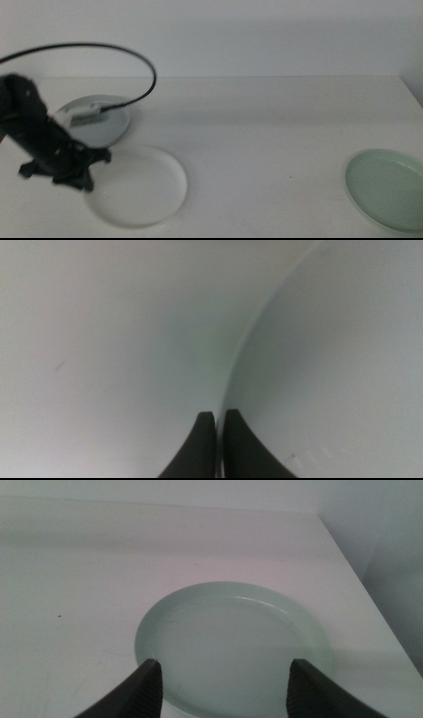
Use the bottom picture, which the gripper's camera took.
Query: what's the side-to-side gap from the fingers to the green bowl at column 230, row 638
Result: 13 millimetres to the right
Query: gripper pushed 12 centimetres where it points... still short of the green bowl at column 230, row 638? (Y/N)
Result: Y
